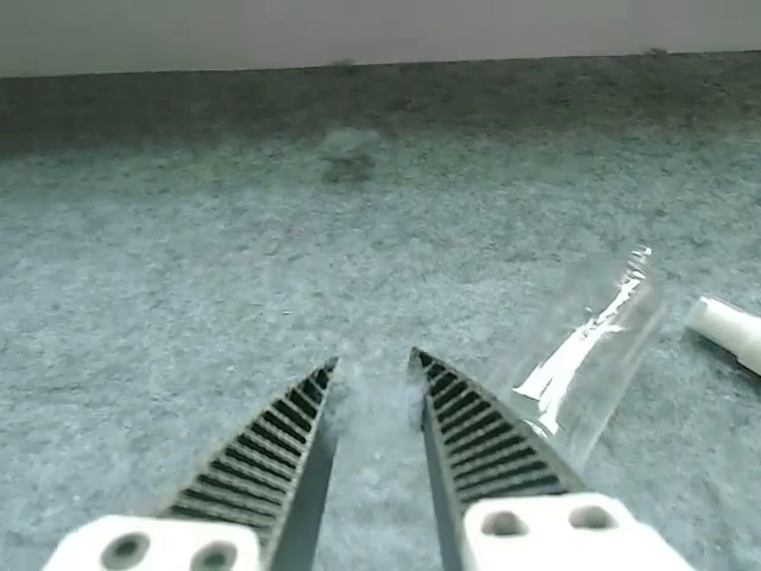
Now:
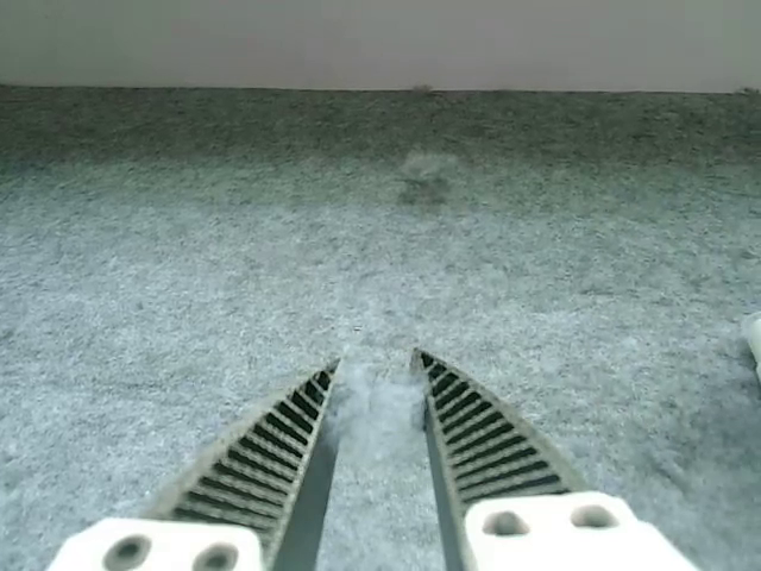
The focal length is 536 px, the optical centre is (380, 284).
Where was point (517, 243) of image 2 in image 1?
[443, 215]
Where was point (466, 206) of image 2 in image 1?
[391, 181]
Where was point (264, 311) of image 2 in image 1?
[189, 302]
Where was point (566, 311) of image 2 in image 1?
[493, 280]
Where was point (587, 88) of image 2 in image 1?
[506, 57]
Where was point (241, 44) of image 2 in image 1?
[149, 24]
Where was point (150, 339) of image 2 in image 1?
[69, 340]
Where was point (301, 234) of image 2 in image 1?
[224, 220]
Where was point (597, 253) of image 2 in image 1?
[520, 221]
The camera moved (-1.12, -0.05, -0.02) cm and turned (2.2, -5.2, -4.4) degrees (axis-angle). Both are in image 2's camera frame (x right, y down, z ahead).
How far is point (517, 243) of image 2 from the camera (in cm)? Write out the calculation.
Match in image 1: (443, 215)
Lens distortion: small
Corrected for the turn = (443, 215) rotated by (-2.2, 5.2, 4.4) degrees = (497, 242)
Shift in x = 497 - 517 = -20 px
Pixels from centre = 497 - 380 = 117 px
Depth = (focal length × move right - pixels from centre × move ahead) / shift = (536 × (-1.12) - 117 × (-0.02)) / (-20) = (-600.32 - (-2.34)) / (-20) = -597.98 / (-20) = 29.9 cm
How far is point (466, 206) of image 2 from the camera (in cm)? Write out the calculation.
Match in image 1: (391, 181)
Lens distortion: small
Corrected for the turn = (391, 181) rotated by (-2.2, 5.2, 4.4) degrees = (447, 205)
Shift in x = 447 - 466 = -19 px
Pixels from centre = 447 - 380 = 67 px
Depth = (focal length × move right - pixels from centre × move ahead) / shift = (536 × (-1.12) - 67 × (-0.02)) / (-19) = (-600.32 - (-1.34)) / (-19) = -598.98 / (-19) = 31.5 cm
